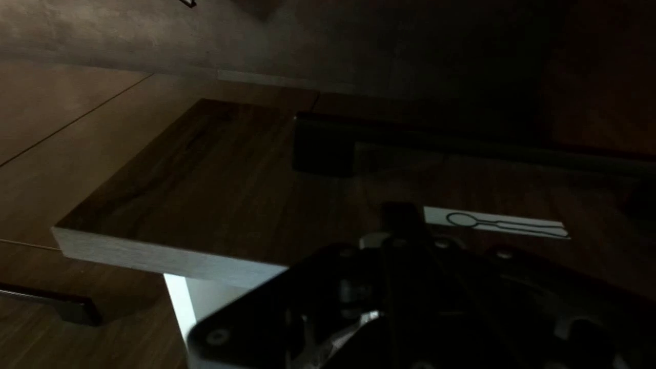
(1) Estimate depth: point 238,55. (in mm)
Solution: 967 mm
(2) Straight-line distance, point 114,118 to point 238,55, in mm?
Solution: 362 mm
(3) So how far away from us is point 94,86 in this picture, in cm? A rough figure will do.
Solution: 85 cm
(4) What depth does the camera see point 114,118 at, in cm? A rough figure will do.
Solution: 73 cm
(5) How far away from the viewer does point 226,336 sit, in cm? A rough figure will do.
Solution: 8 cm
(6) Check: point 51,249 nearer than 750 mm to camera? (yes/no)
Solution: yes
